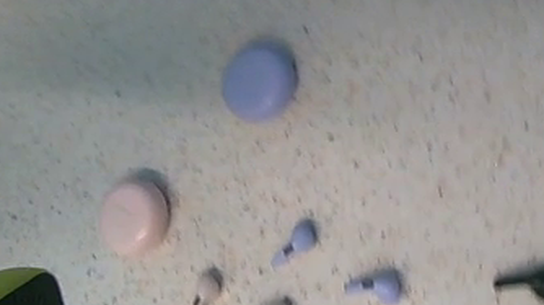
Prompt: vertically in the picture, does the pink case near (136, 216) go down or up to reach the lavender case near (263, 79)?
a) down
b) up
Response: b

Prompt: is the lavender case near (263, 79) left or right of the pink case near (136, 216) in this picture?
a) right
b) left
Response: a

